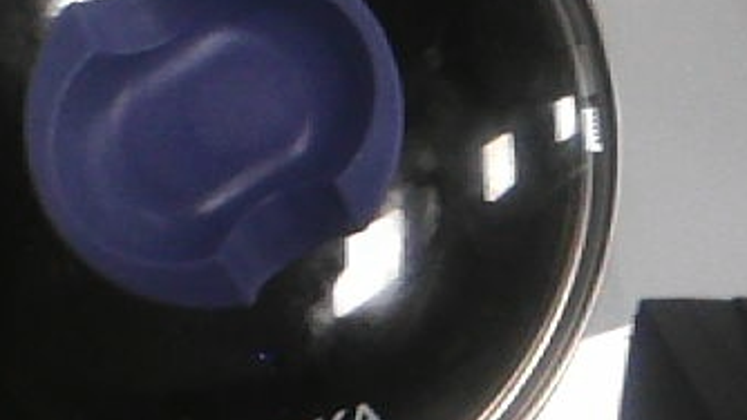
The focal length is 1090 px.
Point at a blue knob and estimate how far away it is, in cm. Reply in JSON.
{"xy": [213, 123], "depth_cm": 18.1}
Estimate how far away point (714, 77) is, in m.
0.332
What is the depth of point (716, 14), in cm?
33.5
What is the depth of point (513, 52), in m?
0.234
